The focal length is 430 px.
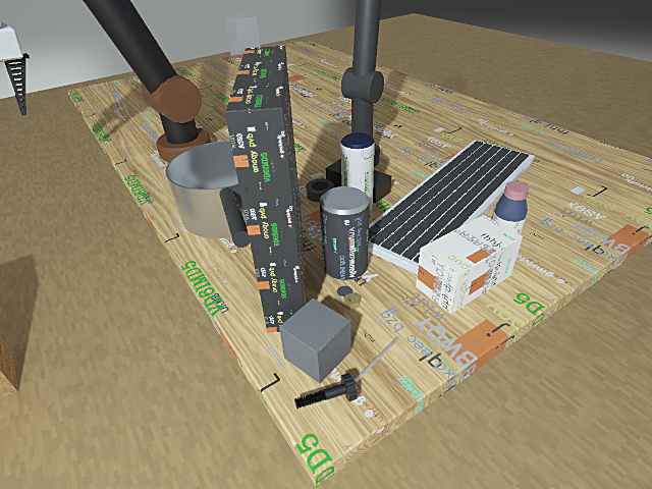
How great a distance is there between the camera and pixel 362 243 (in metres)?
0.59

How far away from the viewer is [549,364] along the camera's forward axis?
4.866 feet

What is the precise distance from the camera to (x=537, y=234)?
27.03 inches

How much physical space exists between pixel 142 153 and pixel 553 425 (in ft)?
4.54

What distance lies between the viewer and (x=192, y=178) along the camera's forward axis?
2.585ft

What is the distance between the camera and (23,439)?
134.8 centimetres

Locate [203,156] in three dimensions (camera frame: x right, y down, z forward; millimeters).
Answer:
(-223, -160, 785)

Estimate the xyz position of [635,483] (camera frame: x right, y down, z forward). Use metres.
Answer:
(0.842, 0.651, 1.177)

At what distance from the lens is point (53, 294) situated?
6.087 feet

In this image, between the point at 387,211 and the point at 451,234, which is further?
the point at 387,211

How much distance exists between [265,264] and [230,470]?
1.01 metres

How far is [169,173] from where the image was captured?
2.356ft

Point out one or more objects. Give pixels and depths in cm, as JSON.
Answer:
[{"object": "can", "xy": [344, 232], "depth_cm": 56.3}, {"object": "box", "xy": [269, 179], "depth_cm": 41.5}]

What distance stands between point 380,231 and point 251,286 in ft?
0.72

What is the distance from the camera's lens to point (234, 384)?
1.47 meters

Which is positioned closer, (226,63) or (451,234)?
(451,234)

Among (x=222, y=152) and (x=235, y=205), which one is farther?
(x=222, y=152)

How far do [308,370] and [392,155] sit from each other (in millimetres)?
564
